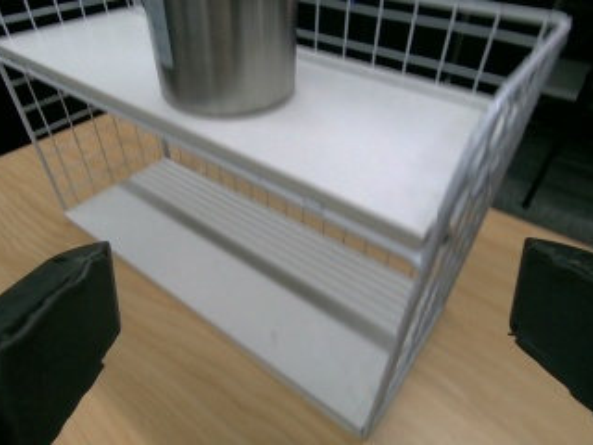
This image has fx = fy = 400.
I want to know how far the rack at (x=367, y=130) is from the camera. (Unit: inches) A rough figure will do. I'd say 9 in.
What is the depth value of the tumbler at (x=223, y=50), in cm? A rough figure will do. That's 21 cm.
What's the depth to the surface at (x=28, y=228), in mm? Looks like 447 mm.
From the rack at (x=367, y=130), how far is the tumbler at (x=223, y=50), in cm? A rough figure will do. That's roughly 9 cm.
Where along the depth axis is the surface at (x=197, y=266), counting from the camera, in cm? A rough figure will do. Roughly 40 cm.
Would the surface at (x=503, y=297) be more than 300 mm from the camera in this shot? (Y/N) Y
